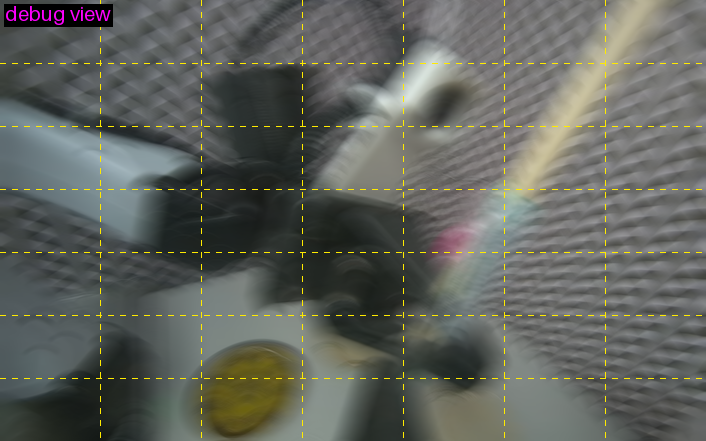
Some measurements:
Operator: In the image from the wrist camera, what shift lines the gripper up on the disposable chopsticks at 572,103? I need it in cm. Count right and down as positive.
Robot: [5.9, -8.7]
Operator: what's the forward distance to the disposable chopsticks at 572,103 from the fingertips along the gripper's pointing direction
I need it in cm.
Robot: 1.8
